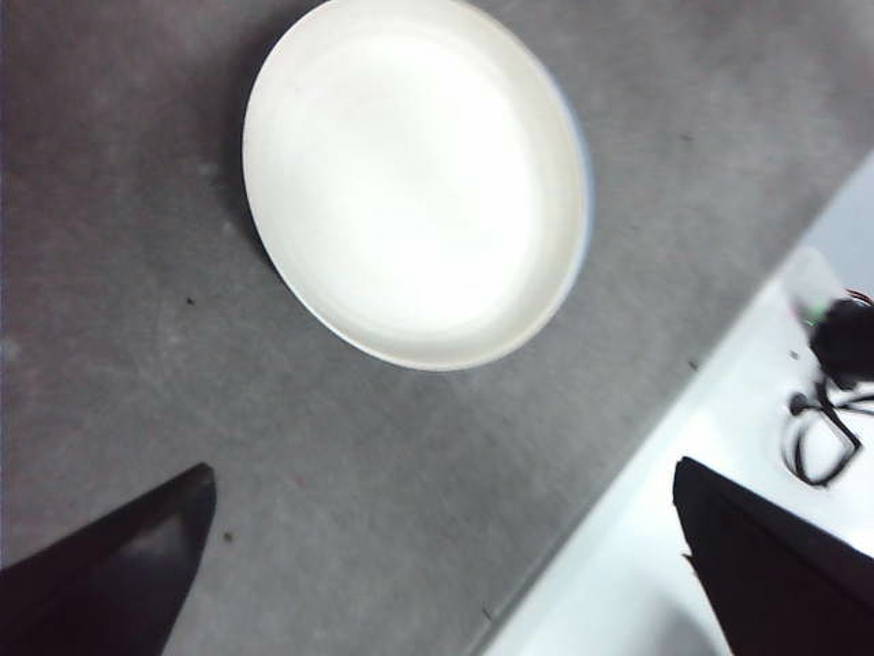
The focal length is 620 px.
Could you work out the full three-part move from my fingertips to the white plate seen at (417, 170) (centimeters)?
1.9 centimetres to the left, 3.1 centimetres up, 26.7 centimetres forward
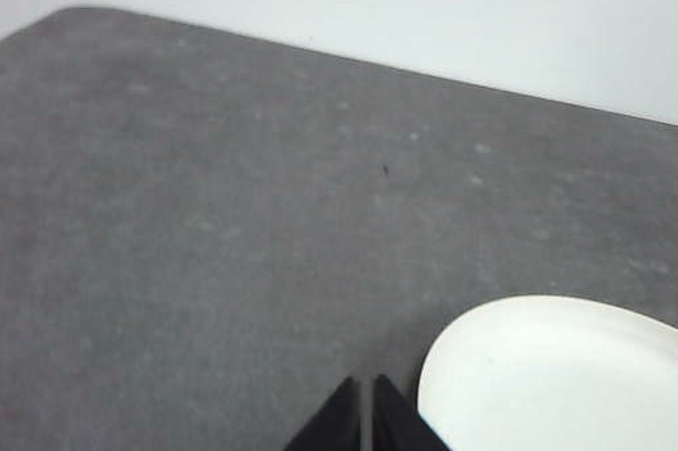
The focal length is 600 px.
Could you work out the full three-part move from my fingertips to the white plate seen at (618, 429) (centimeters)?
12.0 centimetres to the right, 11.2 centimetres down, 13.8 centimetres forward
